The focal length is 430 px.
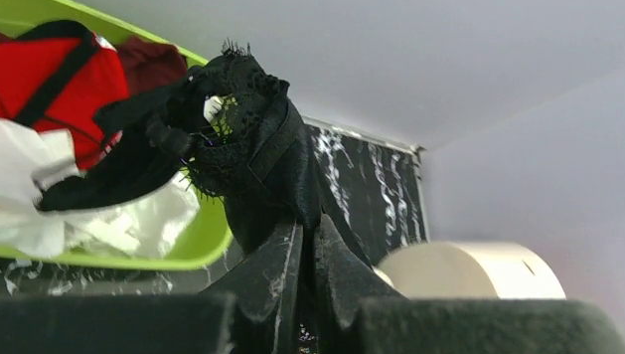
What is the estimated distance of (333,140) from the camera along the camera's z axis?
0.785 m

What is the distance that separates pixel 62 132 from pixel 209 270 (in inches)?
9.39

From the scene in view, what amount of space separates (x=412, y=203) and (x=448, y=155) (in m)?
0.150

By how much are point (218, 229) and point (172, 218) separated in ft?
0.209

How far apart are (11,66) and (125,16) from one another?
15.8cm

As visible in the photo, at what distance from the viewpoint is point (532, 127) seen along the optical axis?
0.797 m

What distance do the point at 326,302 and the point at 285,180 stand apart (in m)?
0.063

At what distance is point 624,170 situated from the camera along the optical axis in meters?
0.670

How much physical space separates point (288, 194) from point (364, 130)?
72.5 centimetres

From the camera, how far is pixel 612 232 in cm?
66.9

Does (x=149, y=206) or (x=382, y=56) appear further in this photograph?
(x=382, y=56)

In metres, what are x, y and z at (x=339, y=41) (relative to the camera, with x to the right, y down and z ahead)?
(0.038, -0.192, 0.606)

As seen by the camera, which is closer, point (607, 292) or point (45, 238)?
point (45, 238)

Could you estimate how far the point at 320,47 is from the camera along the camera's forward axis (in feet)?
2.014

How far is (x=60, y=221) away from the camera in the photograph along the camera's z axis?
38.0 centimetres

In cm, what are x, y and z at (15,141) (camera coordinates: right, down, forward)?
(-27.7, -3.3, 39.7)

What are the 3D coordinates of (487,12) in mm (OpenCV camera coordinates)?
(237, -223, 573)

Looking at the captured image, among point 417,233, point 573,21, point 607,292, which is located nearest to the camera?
point 573,21

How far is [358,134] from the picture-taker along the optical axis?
836 mm

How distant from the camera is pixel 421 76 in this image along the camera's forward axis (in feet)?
2.293

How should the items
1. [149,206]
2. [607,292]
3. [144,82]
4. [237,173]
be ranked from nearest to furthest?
[237,173], [149,206], [144,82], [607,292]

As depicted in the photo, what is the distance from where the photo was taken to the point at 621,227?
0.661m

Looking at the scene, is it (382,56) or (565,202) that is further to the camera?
(565,202)
